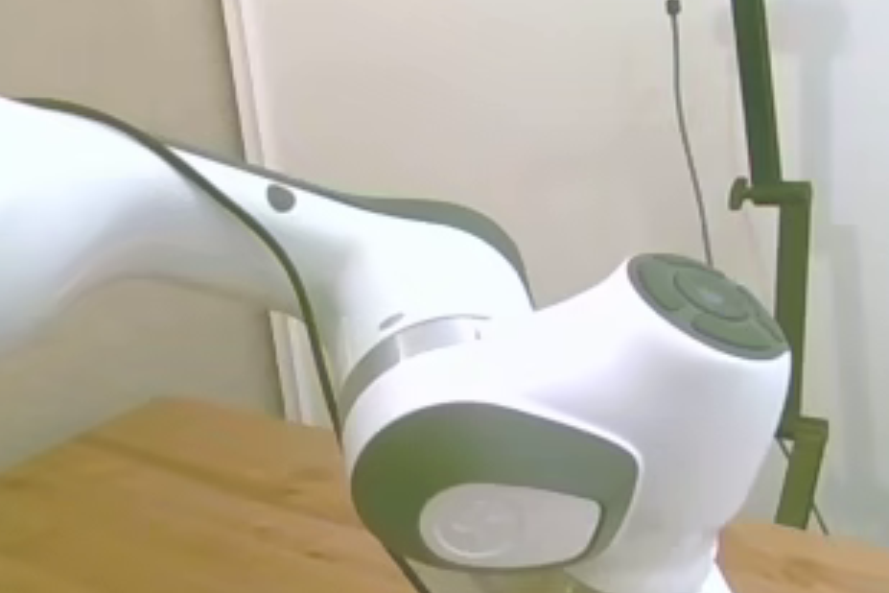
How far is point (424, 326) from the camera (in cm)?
44.5
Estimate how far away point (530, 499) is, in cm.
41.6
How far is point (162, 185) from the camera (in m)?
0.452
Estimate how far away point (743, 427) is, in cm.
42.6
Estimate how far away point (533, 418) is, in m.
0.412
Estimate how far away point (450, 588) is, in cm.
59.9
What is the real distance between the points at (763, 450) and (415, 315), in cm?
14.6
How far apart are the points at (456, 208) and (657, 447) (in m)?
0.147
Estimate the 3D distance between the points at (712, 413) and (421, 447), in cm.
11.0
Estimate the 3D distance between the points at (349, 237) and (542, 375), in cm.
12.1
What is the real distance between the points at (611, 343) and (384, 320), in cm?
9.3
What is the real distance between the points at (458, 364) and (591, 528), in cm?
8.1
